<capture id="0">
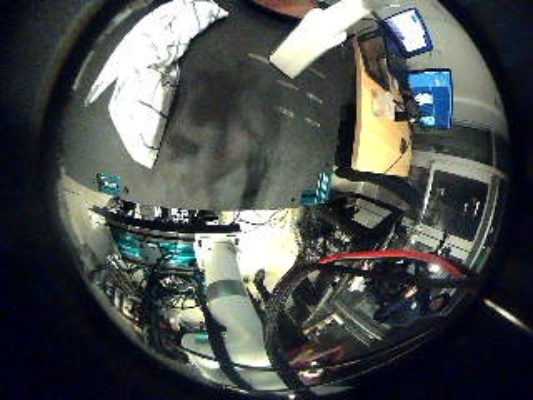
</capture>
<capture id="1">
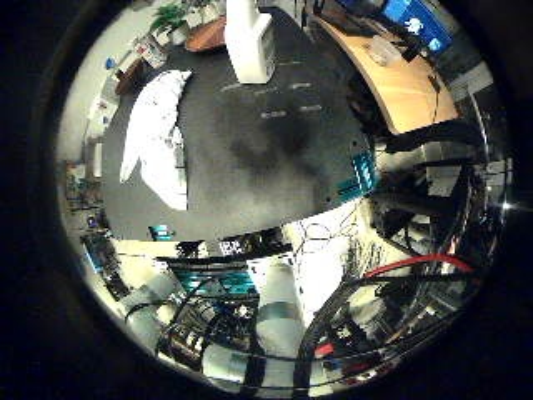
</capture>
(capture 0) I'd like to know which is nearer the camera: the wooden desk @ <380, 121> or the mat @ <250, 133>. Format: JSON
{"estimate": "mat"}
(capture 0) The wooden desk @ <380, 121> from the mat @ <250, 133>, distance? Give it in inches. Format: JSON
{"estimate_in": 23.9}
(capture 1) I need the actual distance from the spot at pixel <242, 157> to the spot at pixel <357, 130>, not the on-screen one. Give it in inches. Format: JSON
{"estimate_in": 9.9}
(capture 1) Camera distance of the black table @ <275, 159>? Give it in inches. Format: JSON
{"estimate_in": 9.3}
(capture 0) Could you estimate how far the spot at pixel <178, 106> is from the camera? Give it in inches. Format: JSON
{"estimate_in": 6.2}
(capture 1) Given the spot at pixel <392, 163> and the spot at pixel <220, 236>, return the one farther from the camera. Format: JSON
{"estimate": "spot at pixel <392, 163>"}
